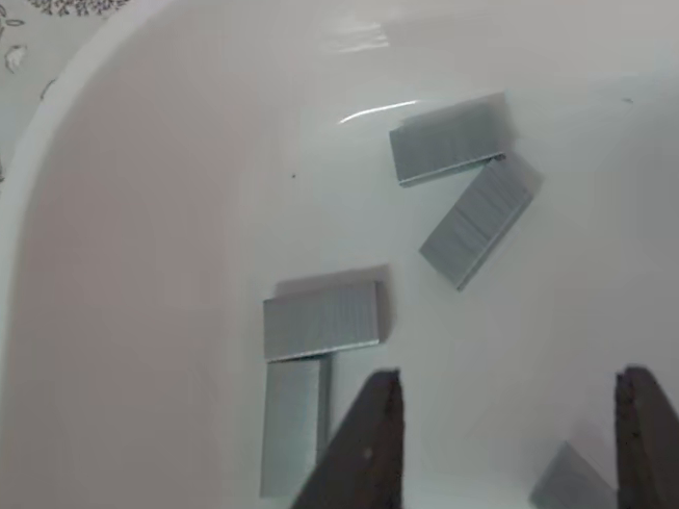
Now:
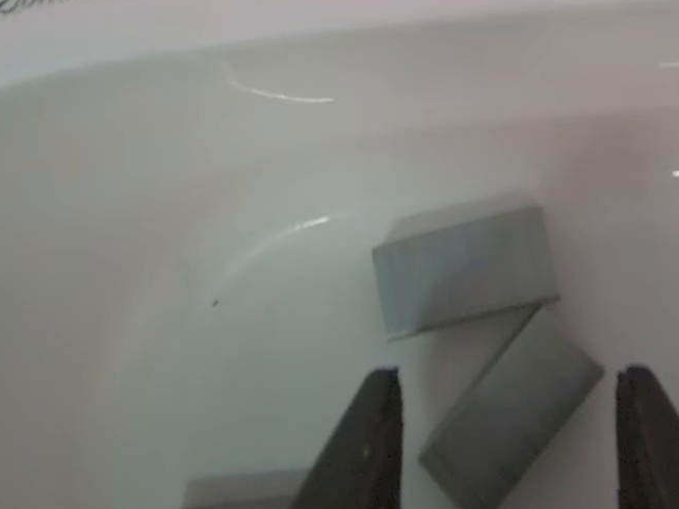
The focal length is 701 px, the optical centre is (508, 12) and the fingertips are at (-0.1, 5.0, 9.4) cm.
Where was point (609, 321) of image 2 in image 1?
[540, 169]
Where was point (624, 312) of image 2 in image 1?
[550, 165]
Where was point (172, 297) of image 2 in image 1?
[266, 169]
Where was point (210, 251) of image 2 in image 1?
[289, 138]
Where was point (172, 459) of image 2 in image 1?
[267, 268]
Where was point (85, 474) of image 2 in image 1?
[219, 265]
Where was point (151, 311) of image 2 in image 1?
[255, 176]
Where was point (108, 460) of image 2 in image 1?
[230, 262]
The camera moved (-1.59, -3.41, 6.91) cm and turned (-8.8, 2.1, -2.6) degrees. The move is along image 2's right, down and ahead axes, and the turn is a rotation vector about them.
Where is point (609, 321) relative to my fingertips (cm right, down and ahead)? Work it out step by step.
In image 1: (540, 169)
Lens distortion: small
Corrected for the turn = (540, 169) rotated by (8.8, -2.1, 2.6) degrees = (509, 59)
Parallax in y = 59 - 321 = -262 px
Pixels from centre = 59 - 12 = 47 px
Depth = (focal length · move down - pixels from centre · move ahead) / parallax = (701 · (-3.41) - 47 · 6.91) / (-262) = (-2390.41 - 324.77) / (-262) = -2715.18 / (-262) = 10.4 cm
Right of the camera ≈ 1.5 cm
Down from the camera ≈ 4.3 cm
Offset = (right, down, depth) - fingertips = (1.5, 4.3, 10.4) - (-0.1, 5.0, 9.4) = (1.6, -0.7, 1.0) cm
If I closed now, would that point be between the fingertips? maybe
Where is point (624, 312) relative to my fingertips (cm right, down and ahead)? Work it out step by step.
In image 1: (550, 165)
Lens distortion: small
Corrected for the turn = (550, 165) rotated by (8.8, -2.1, 2.6) degrees = (519, 56)
Parallax in y = 56 - 312 = -256 px
Pixels from centre = 56 - 12 = 44 px
Depth = (focal length · move down - pixels from centre · move ahead) / parallax = (701 · (-3.41) - 44 · 6.91) / (-256) = (-2390.41 - 304.04) / (-256) = -2694.45 / (-256) = 10.5 cm
Right of the camera ≈ 1.7 cm
Down from the camera ≈ 4.2 cm
Offset = (right, down, depth) - fingertips = (1.7, 4.2, 10.5) - (-0.1, 5.0, 9.4) = (1.8, -0.8, 1.1) cm
If I closed now, would that point be between the fingertips? maybe
